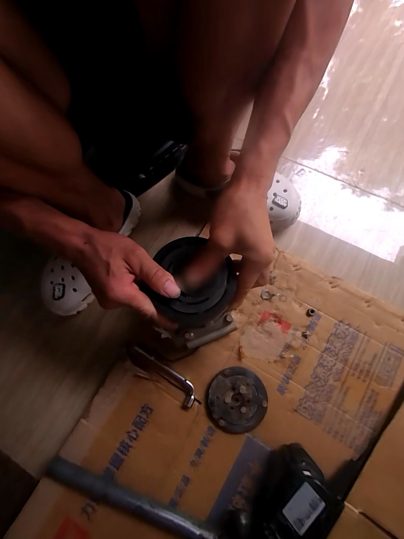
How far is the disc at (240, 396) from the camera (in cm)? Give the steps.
Edge pixels: (236, 366), (236, 434)
Real span ~ 11.7 cm
Apparent span = 434 - 366 = 68 px
Focal length ~ 230 px
Distance = focal length * real span / apparent span = 230 * 11.7 / 68 = 39.6 cm
